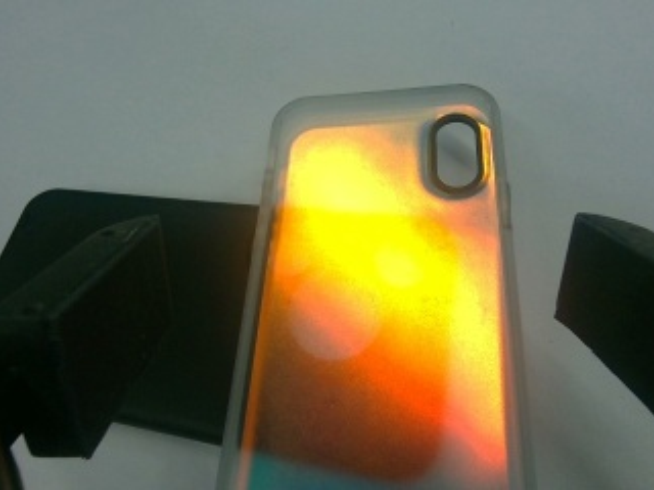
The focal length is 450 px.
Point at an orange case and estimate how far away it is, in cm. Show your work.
Position in the image: (381, 307)
Opposite edges: (248, 286), (516, 286)
Span in the image = 516 - 248 = 268 px
True span ≈ 8.3 cm
Distance from the camera = focal length · true span / span in the image = 450 · 8.3 / 268 = 13.9 cm
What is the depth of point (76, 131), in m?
0.201
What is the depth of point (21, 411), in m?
0.063
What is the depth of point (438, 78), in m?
0.179
